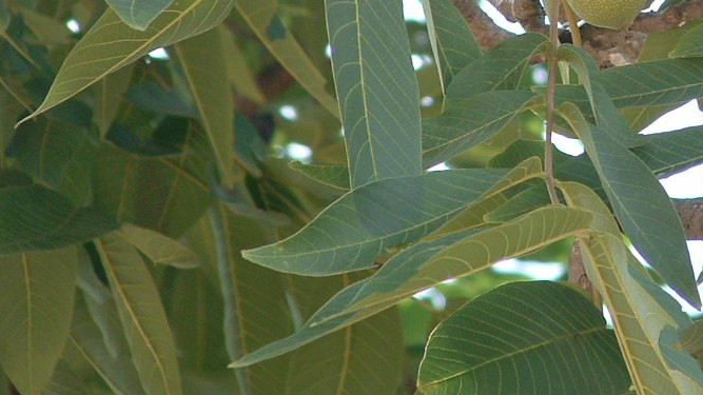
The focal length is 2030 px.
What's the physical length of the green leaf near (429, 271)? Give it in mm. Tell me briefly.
I'd say 154 mm.
